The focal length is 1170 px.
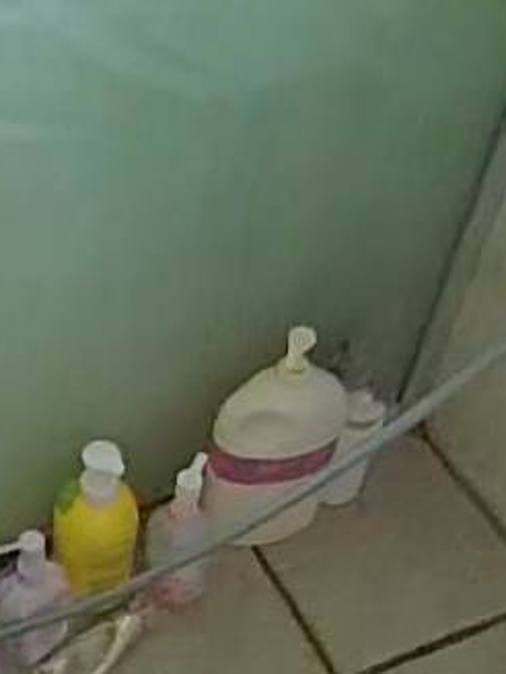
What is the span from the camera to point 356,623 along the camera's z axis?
138.1 cm

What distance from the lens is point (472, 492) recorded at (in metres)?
1.48

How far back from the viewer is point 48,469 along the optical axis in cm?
131.4

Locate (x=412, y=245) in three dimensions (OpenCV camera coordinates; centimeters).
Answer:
(17.1, -9.5, 134.2)

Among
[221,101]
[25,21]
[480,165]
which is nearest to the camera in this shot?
[25,21]

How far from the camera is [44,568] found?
1.19 meters

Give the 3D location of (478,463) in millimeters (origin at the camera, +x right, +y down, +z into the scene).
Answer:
(274, 157, 1473)

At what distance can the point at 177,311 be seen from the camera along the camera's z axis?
4.159 ft

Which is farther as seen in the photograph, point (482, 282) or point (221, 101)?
point (482, 282)

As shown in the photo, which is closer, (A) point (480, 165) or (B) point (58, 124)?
(B) point (58, 124)

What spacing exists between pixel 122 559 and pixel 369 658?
1.055ft

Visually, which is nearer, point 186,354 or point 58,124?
point 58,124

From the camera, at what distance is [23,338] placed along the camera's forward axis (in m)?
1.20

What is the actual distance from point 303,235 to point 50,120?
347 millimetres

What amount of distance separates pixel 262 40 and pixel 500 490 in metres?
0.63

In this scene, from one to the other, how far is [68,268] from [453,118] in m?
0.42

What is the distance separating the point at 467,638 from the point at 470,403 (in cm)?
28.3

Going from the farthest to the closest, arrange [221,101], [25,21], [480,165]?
[480,165] > [221,101] > [25,21]

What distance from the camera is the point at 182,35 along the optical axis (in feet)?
3.64

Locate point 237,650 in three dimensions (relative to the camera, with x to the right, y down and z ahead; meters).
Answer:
(-0.015, 0.362, 1.331)

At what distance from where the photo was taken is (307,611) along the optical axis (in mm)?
1372

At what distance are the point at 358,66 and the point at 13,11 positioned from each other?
0.38 meters

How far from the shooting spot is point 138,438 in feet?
4.39
